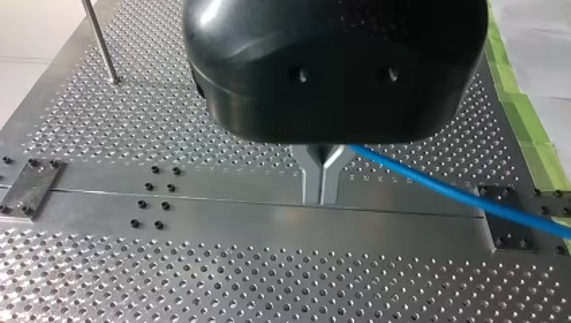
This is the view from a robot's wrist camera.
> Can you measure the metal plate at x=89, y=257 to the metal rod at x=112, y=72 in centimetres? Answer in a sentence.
Measured in 3D, the distance from the metal plate at x=89, y=257 to the metal rod at x=112, y=72 is 34.3 cm.
